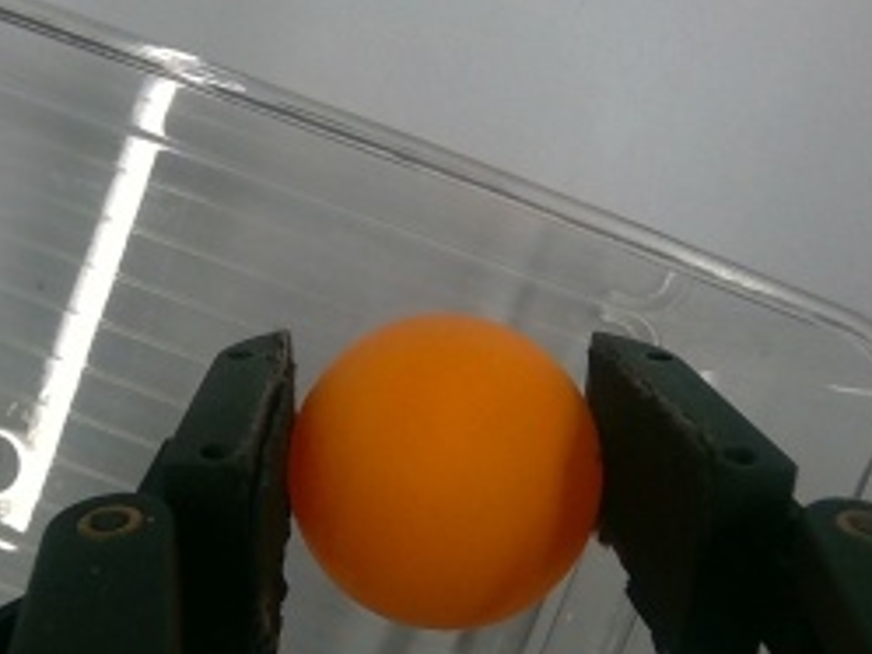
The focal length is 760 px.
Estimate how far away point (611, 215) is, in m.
0.161
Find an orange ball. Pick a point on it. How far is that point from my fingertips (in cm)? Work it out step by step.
Where the fingertips would meet: at (439, 396), depth ≈ 11.4 cm
Orange ball: at (443, 470), depth ≈ 7.5 cm
Ahead = object depth - fingertip depth = 7.5 - 11.4 = -3.9 cm
Right of the fingertips ≈ -0.3 cm
Down from the fingertips ≈ 0.5 cm
Straight-line distance = √(ahead² + right² + down²) = √((-3.9)² + (-0.3)² + 0.5²) = 3.9 cm
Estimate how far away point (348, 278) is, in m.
0.162
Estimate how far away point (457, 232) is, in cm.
16.1
